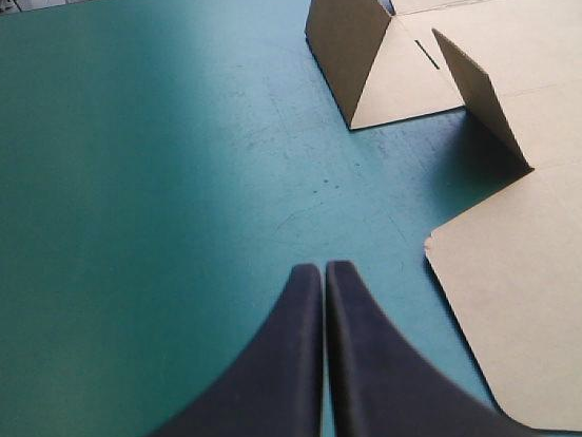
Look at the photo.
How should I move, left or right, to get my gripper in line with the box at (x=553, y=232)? Right.
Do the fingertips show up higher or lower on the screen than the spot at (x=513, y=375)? Higher.
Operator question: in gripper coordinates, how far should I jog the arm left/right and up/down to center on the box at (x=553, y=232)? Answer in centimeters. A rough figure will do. Right 16cm, down 9cm.
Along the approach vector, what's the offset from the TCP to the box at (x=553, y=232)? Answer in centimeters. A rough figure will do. 21cm.
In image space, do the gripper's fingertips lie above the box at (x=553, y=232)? No.
